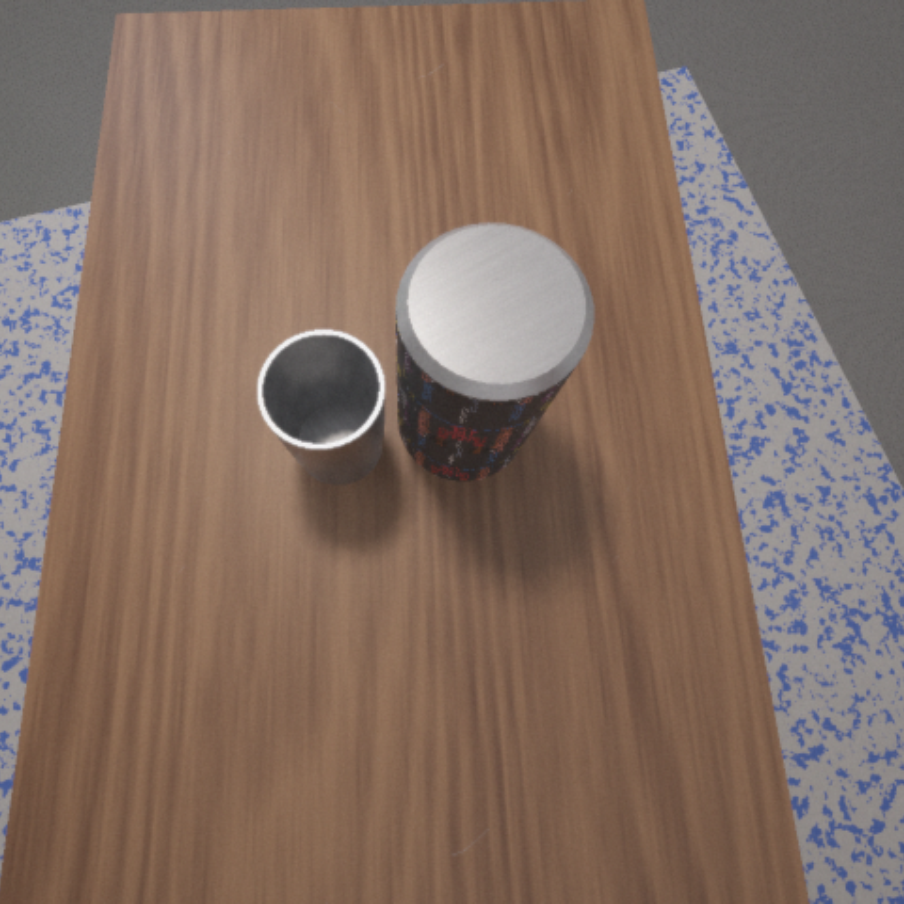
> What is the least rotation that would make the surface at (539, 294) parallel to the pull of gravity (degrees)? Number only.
90
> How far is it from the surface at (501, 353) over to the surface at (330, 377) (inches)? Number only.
4.5
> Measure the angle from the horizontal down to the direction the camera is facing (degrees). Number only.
73
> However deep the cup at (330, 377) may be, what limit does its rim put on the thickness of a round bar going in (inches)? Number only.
1.8
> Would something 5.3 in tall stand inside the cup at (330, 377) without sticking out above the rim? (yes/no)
no
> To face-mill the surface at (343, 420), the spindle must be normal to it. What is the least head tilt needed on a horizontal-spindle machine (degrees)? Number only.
90
